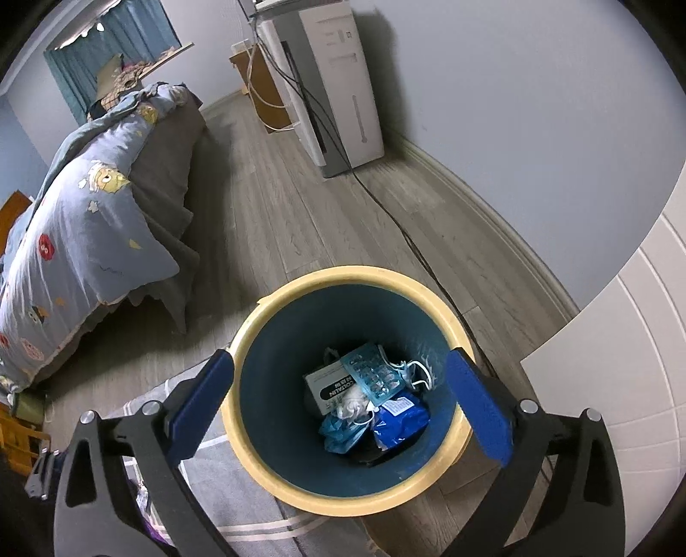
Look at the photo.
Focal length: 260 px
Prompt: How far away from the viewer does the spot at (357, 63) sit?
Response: 56 cm

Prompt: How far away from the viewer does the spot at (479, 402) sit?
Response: 8 cm

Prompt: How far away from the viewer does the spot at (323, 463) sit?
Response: 29 cm

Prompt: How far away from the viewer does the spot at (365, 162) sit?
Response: 84 cm

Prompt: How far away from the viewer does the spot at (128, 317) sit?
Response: 76 cm

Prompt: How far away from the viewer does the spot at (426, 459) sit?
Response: 19 cm

